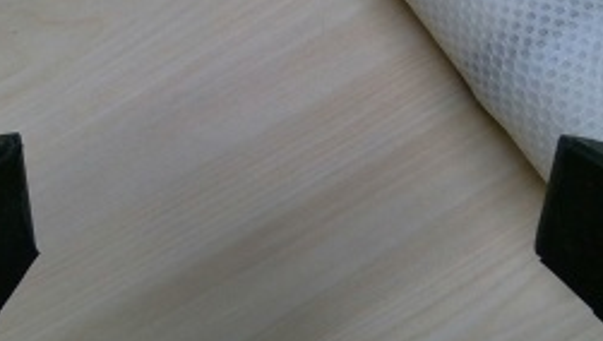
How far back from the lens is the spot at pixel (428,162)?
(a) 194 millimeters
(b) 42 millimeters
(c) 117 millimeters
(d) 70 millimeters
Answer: (a)
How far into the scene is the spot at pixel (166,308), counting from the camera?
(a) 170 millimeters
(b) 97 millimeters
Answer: (a)
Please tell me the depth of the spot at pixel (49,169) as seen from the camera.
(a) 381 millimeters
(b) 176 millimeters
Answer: (b)
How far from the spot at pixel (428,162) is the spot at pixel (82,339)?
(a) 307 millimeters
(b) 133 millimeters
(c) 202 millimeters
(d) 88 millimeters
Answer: (b)
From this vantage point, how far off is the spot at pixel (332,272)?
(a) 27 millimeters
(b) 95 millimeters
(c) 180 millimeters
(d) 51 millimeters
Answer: (c)
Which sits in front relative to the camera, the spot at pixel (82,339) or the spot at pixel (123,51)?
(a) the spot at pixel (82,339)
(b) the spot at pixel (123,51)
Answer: (a)
